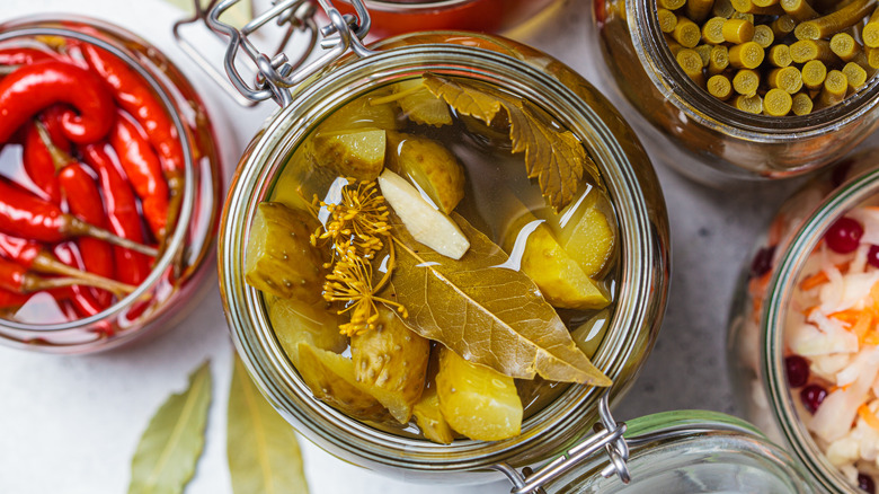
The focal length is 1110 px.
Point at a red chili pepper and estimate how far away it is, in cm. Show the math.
Location: (120, 214)
Endpoints: (99, 144), (140, 283)
Size in the image = sqrt((140 - 99)^2 + (283 - 144)^2) = 145 px
Physical size ≈ 4.3 cm
Distance from the camera = focal length * physical size / size in the image = 1110 * 4.3 / 145 = 32.9 cm
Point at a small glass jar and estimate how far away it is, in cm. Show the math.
Location: (631, 255)
Endpoints: (293, 424), (601, 96)
Size in the image = sqrt((601 - 293)^2 + (424 - 96)^2) = 450 px
Physical size ≈ 10.6 cm
Distance from the camera = focal length * physical size / size in the image = 1110 * 10.6 / 450 = 26.1 cm
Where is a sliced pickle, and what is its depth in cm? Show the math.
Location: (391, 363)
Endpoints: (379, 307), (406, 422)
Size in the image = sqrt((406 - 379)^2 + (422 - 307)^2) = 118 px
Physical size ≈ 2.6 cm
Distance from the camera = focal length * physical size / size in the image = 1110 * 2.6 / 118 = 24.5 cm
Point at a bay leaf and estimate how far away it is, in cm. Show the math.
Location: (486, 310)
Endpoints: (393, 240), (607, 385)
Size in the image = sqrt((607 - 393)^2 + (385 - 240)^2) = 258 px
Physical size ≈ 5.6 cm
Distance from the camera = focal length * physical size / size in the image = 1110 * 5.6 / 258 = 24.1 cm
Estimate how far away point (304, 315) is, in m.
0.251
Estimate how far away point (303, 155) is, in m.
0.260
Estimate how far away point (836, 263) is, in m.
0.310
